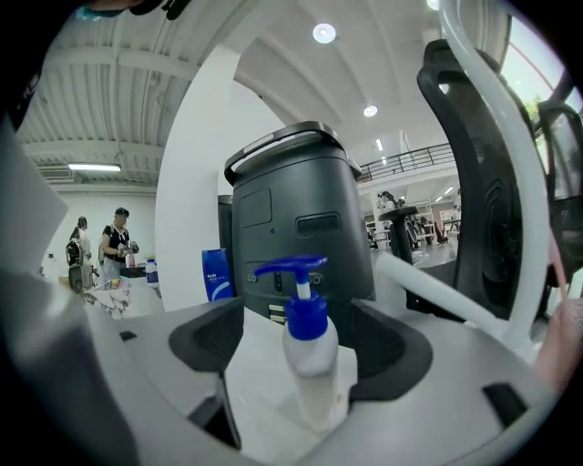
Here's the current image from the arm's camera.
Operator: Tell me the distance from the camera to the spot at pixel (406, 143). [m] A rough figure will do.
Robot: 3.8 m
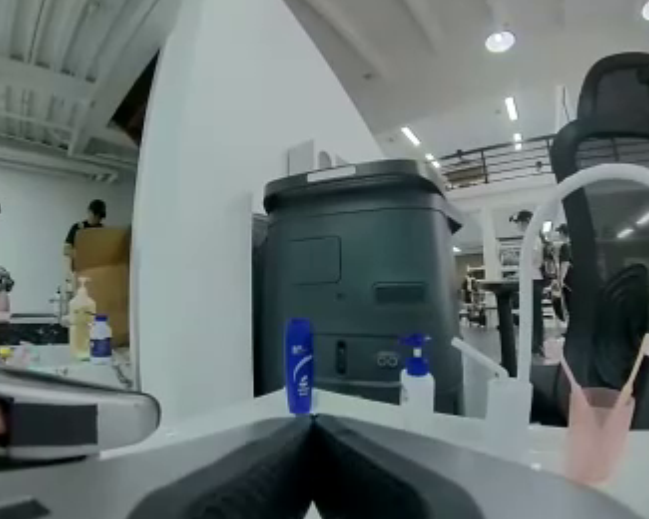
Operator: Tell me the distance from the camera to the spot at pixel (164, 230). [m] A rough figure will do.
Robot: 0.7 m
